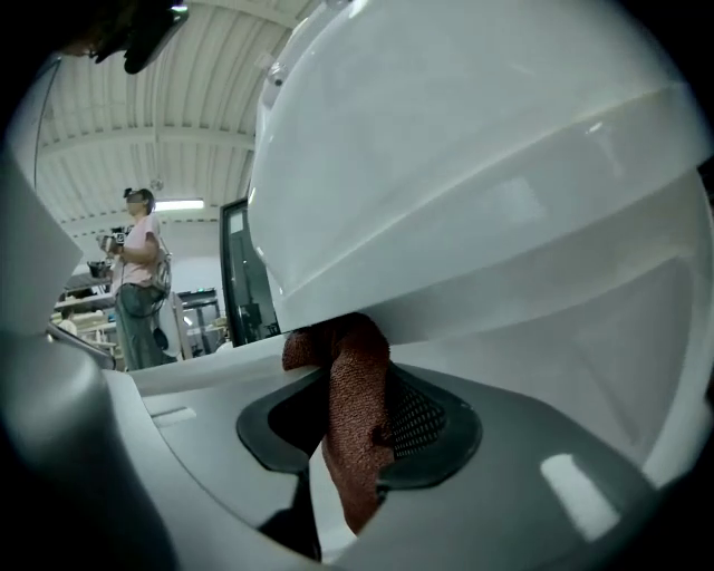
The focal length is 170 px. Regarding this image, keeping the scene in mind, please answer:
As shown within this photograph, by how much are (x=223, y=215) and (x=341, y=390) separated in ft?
3.11

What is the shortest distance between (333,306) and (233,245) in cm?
81.4

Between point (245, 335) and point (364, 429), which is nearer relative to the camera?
point (364, 429)

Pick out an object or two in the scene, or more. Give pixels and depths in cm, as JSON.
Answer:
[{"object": "reddish cloth", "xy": [355, 414], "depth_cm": 7.4}]

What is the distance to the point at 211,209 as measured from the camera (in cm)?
256.3

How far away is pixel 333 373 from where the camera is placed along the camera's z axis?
85mm

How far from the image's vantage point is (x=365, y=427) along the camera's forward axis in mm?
70

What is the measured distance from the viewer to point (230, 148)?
1.72 metres

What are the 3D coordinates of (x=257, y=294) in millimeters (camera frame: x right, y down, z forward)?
(-421, 59, 630)

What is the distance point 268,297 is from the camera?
0.64 metres

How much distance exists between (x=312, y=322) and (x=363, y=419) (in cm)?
6.1

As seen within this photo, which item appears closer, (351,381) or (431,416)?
(431,416)

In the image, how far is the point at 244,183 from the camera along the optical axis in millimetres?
2458

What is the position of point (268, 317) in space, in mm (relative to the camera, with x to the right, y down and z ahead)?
(-365, 147, 620)

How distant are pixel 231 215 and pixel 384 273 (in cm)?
94.3

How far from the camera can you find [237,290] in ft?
2.02

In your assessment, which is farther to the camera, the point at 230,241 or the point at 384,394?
the point at 230,241

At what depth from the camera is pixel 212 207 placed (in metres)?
2.57
